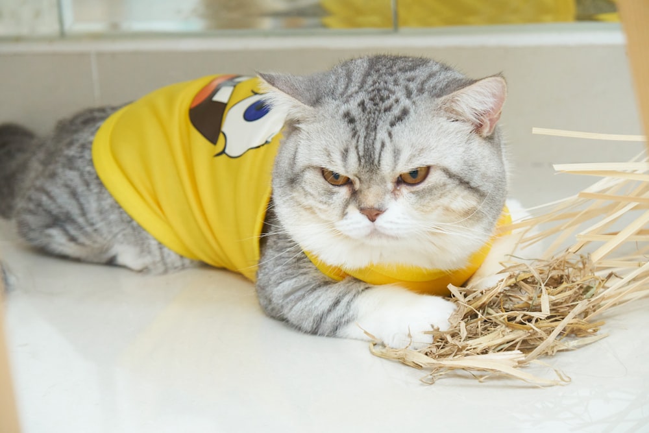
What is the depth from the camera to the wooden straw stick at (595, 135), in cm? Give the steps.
Opposite edges: (532, 130), (645, 139)
True size across the line of sight: about 6.6 cm
Size in the image = sqrt((645 - 532)^2 + (139 - 130)^2) = 113 px
Focal length: about 1280 px
Distance from the camera = focal length * true size / size in the image = 1280 * 6.6 / 113 = 74.8 cm
